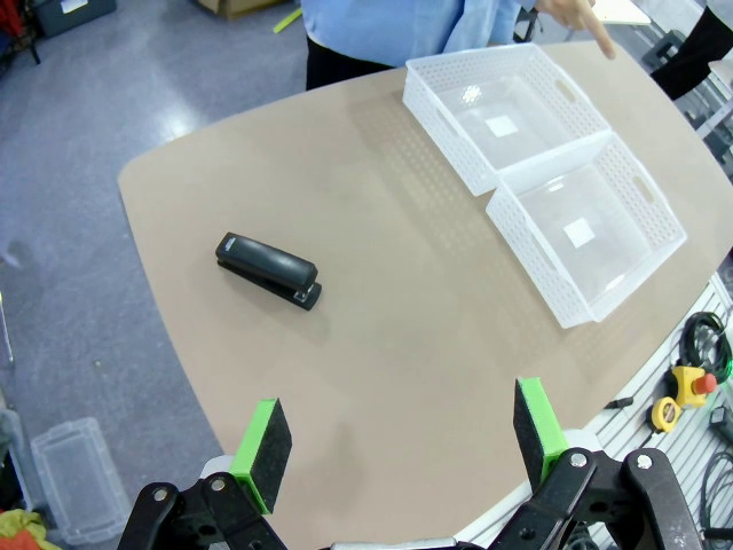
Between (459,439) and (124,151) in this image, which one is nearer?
(459,439)

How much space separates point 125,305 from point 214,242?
1.096 meters

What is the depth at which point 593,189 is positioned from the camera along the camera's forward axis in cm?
60.3

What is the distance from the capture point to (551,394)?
0.467 m

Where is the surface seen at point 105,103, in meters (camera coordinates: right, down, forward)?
(-1.263, -0.857, 1.591)

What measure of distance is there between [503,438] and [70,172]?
1.886 metres

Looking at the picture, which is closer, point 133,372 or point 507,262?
point 507,262

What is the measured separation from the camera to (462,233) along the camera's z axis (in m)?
0.526

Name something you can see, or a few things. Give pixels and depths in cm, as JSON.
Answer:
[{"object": "small black stapler", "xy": [268, 270], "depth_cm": 40.6}]

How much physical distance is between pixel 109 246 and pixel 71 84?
1094 millimetres

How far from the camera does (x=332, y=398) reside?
42.5cm

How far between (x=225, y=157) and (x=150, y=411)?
105.4cm

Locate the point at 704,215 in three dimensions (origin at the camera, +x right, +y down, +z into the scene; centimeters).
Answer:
(71.0, -13.9, 66.4)

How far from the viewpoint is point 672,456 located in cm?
60.2

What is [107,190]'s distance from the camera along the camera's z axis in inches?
56.91

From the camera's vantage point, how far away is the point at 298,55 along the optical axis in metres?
1.842

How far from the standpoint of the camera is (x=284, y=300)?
45.4 centimetres

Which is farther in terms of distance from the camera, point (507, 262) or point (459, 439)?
point (507, 262)
